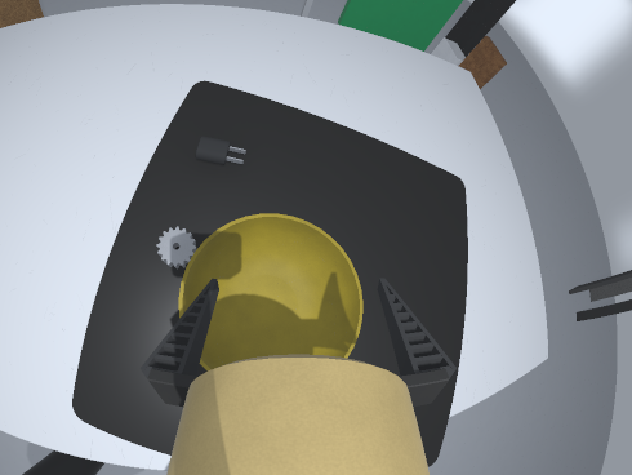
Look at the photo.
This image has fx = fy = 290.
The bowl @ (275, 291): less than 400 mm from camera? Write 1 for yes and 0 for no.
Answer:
1
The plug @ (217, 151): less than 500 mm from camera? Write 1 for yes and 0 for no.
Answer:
1
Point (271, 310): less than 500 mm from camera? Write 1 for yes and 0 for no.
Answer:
1
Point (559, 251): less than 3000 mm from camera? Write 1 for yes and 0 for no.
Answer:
1
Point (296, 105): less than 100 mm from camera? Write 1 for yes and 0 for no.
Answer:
0
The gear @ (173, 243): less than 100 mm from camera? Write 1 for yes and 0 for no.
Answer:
0
